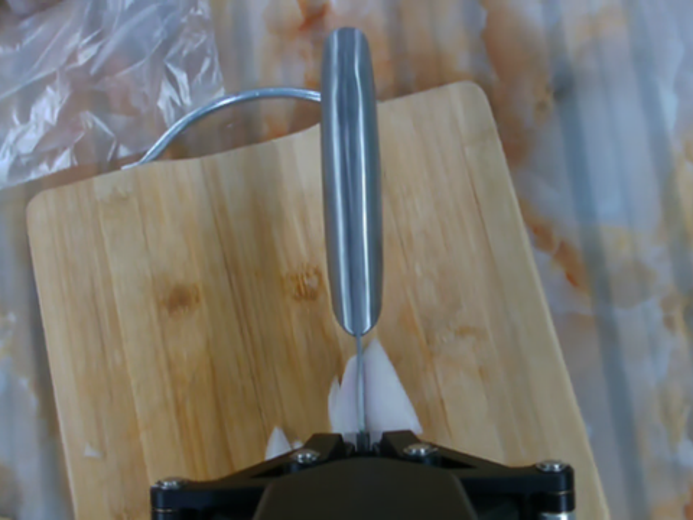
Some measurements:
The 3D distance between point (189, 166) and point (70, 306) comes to 9.0 centimeters.
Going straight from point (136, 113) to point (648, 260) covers 26.9 centimeters.
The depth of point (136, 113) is 34.6 centimeters.
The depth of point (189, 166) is 32.7 centimeters.
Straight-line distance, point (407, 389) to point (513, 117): 14.6 centimeters.
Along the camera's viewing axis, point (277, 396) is 30.5 centimeters out.
